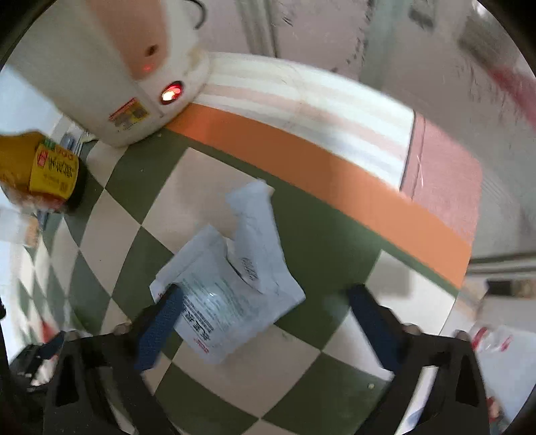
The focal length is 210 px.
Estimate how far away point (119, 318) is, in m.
0.13
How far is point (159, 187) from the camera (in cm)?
13.8
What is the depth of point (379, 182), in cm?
11.5
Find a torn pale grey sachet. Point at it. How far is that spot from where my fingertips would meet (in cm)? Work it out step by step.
Where the fingertips would meet: at (267, 285), depth: about 12.9 cm
Torn pale grey sachet: at (231, 274), depth: about 11.6 cm
Forward = object depth - fingertip depth = 11.6 - 12.9 = -1.3 cm
Right of the fingertips: about -2.1 cm
Down from the fingertips: about -1.0 cm
Total distance = sqrt(forward^2 + right^2 + down^2) = sqrt((-1.3)^2 + (-2.1)^2 + (-1.0)^2) = 2.7 cm
